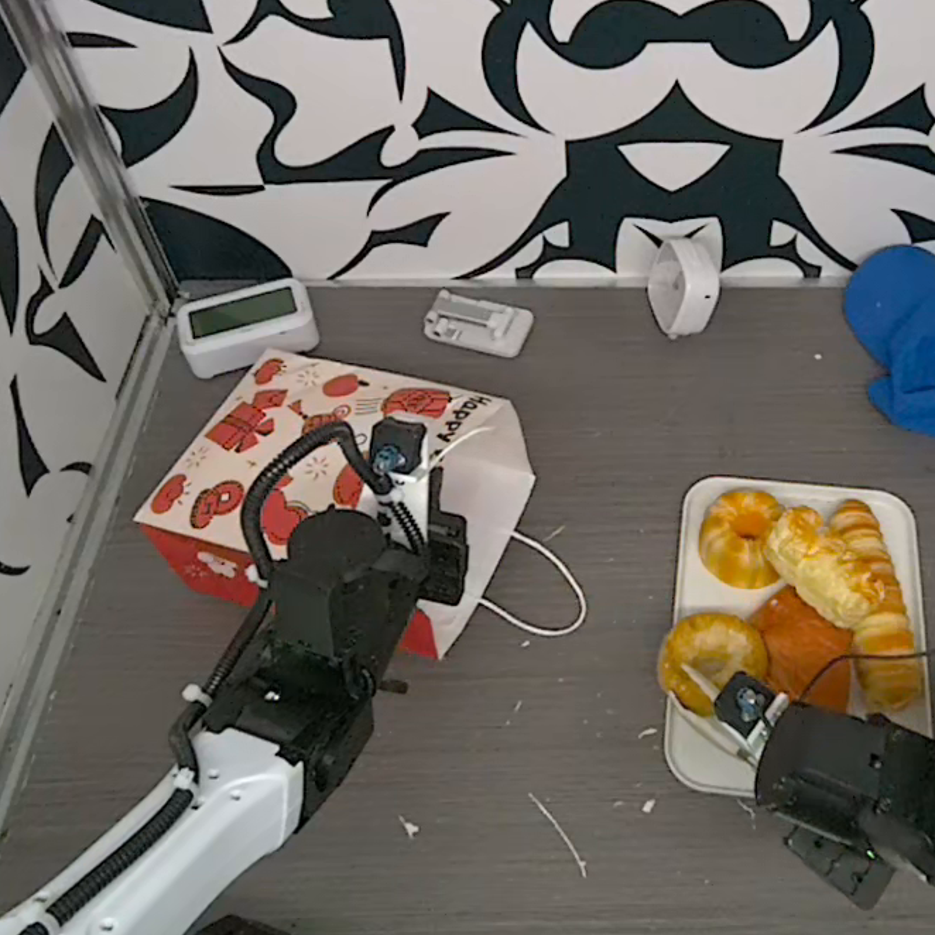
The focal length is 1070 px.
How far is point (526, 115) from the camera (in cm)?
111.8
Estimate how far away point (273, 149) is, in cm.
113.5
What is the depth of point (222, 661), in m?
0.643
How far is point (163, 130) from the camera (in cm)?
112.7
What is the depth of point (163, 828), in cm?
51.7
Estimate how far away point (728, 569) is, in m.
0.964
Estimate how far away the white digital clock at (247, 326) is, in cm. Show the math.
Actual size ≈ 14.1 cm
Opposite edges: (179, 343), (315, 309)
Apparent size = √((315 - 179)² + (343 - 309)²) = 140 px
Depth = focal length · actual size / apparent size = 1070 · 14.1 / 140 = 107.8 cm
